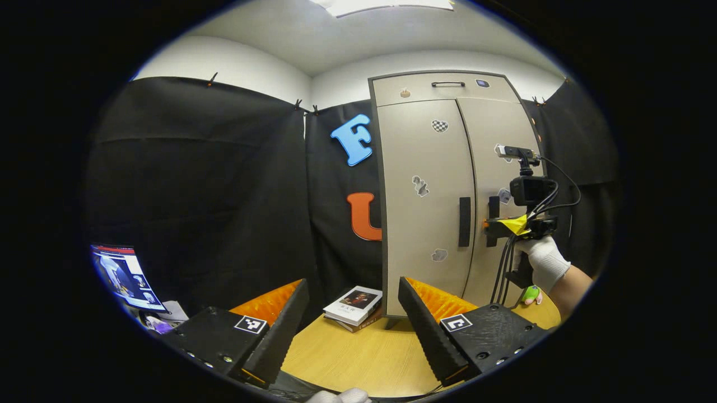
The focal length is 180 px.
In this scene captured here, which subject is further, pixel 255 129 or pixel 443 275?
pixel 255 129

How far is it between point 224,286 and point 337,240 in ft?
2.420

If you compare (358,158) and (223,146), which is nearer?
(223,146)

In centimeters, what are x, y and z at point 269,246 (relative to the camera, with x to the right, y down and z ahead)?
(-44.9, 24.8, 79.3)

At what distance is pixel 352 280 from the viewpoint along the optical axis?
1087 mm

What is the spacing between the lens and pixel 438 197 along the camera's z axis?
43.7 centimetres

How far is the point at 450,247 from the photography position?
0.436 meters

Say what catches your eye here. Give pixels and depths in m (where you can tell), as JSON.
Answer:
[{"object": "wooden table", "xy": [358, 358]}, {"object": "tall beige shoe cabinet", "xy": [432, 184], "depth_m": 0.440}, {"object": "lit screen", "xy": [126, 277]}]

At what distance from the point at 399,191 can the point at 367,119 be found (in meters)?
0.747

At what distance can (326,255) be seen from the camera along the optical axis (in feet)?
3.672

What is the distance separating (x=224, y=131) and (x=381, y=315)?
1.212 meters

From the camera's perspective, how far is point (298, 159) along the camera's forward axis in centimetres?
99.9

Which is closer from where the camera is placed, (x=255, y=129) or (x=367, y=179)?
(x=255, y=129)

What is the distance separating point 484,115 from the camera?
0.363m

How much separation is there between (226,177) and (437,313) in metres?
0.857

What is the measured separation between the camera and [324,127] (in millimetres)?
1072

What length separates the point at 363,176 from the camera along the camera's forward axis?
1027 mm

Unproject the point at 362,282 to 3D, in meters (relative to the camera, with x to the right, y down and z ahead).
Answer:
(0.031, 0.594, 1.068)
